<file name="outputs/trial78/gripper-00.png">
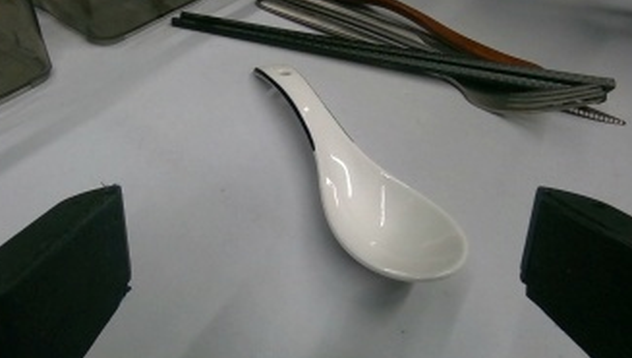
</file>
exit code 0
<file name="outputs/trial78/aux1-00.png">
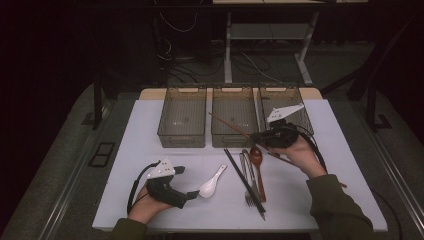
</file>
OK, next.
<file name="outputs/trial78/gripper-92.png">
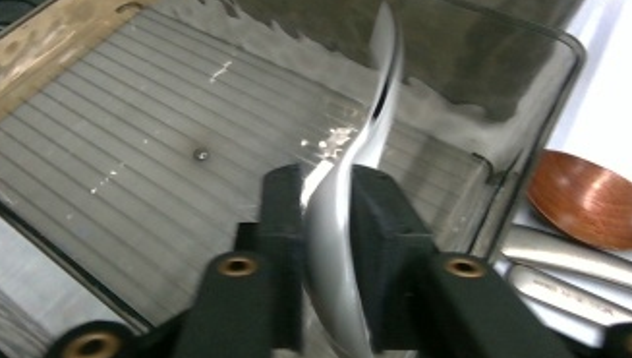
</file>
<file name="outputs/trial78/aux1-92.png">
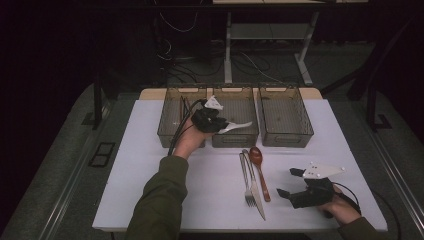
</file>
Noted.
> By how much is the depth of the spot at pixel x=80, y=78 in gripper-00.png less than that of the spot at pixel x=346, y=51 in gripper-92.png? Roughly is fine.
0.03 meters
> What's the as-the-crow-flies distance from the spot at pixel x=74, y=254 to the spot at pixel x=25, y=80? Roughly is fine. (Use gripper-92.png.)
about 0.12 meters
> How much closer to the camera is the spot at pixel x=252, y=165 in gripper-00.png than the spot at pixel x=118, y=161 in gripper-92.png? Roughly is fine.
0.04 meters
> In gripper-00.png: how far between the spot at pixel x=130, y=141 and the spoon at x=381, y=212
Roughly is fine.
about 0.10 meters
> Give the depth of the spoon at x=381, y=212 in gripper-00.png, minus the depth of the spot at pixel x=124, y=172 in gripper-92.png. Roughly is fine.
-0.05 meters
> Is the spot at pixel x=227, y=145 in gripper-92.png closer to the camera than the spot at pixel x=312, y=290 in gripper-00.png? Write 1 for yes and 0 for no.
0
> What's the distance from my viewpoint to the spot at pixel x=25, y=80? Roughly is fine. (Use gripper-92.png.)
about 0.23 meters
